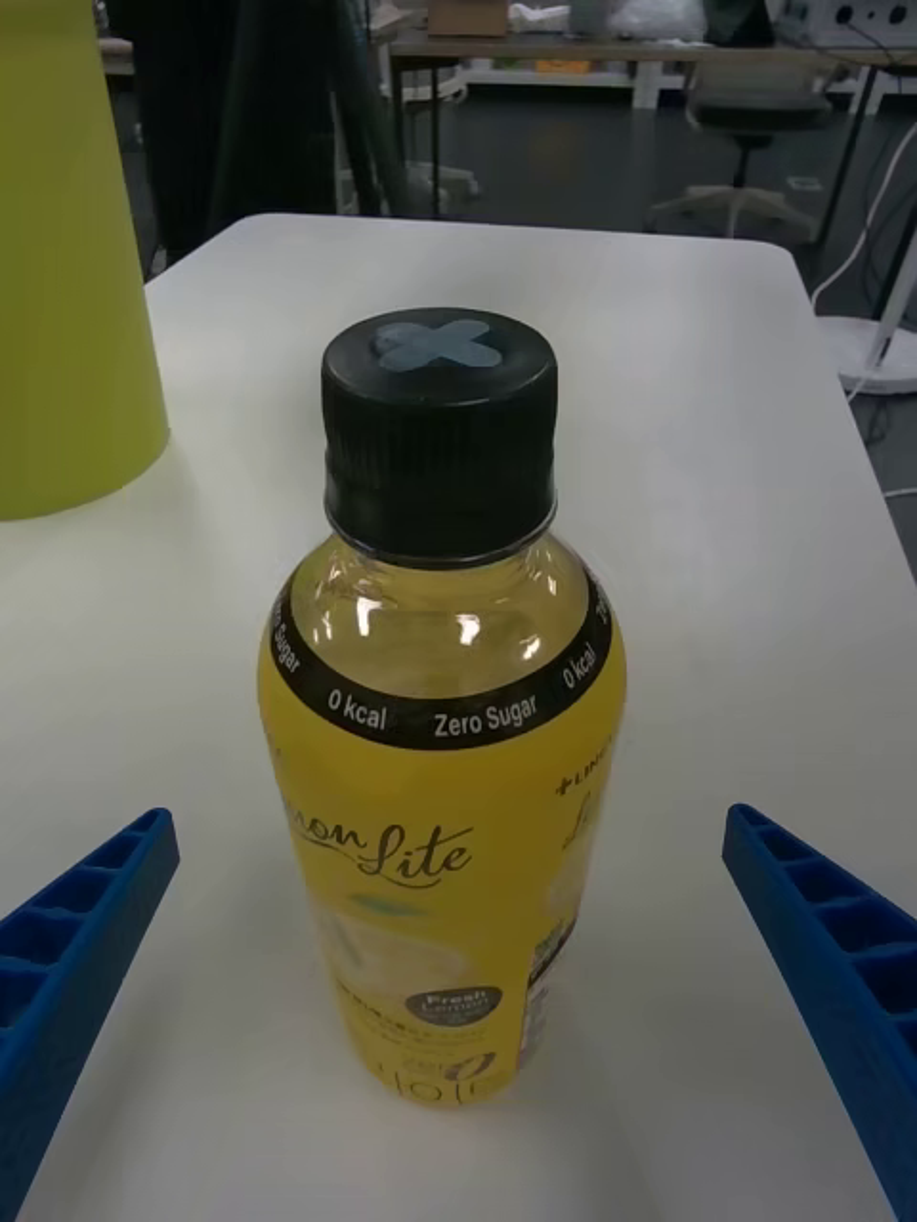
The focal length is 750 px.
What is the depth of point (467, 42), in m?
2.26
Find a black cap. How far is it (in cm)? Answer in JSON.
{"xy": [425, 440], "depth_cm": 8.5}
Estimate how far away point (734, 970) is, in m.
0.24
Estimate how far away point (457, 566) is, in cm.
9.6
